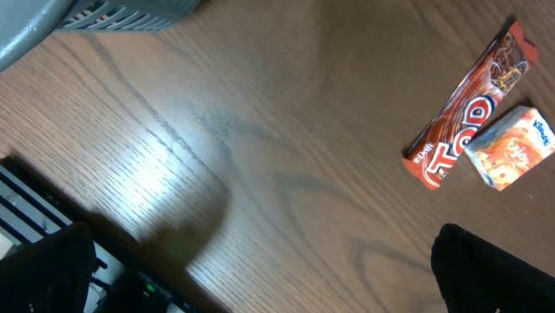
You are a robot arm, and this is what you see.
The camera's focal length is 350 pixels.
> Does the red-brown chocolate bar located at (508,59) appear on the right-hand side relative to the gripper? Yes or no?
yes
> What is the forward (approach-axis) distance from the jaw tips to the red-brown chocolate bar located at (508,59) (cm)?
around 25.7 centimetres
> Where does the small orange packet located at (516,141) sit laterally compared with the fingertips (cm)?
right 24.4 centimetres
> How far ahead of your fingertips is the small orange packet located at (516,141), counting only the way the gripper faces (cm)?
around 22.0 centimetres
